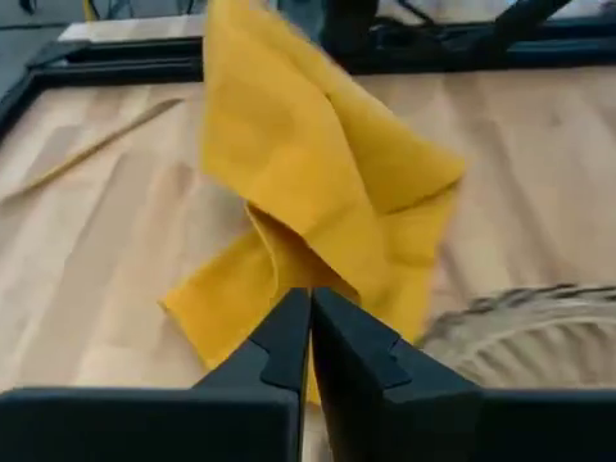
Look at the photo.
### Assess if the point at column 227, row 32 is at a larger distance from the camera than the point at column 318, row 25. Answer yes or no.
No.

### Assess if the point at column 225, row 35 is at a larger distance from the camera than the point at column 153, row 136. Answer yes or no.
No.

### Assess if the point at column 46, row 248 is at a larger distance from the camera than the point at column 612, row 320. Answer yes or no.
Yes.

### How far back from the lens is the point at column 412, row 136? Roughly is fine.
0.31m.

### how far is the point at column 612, row 320 from the point at column 227, row 32 in real life
Roughly is fine.
0.28m.

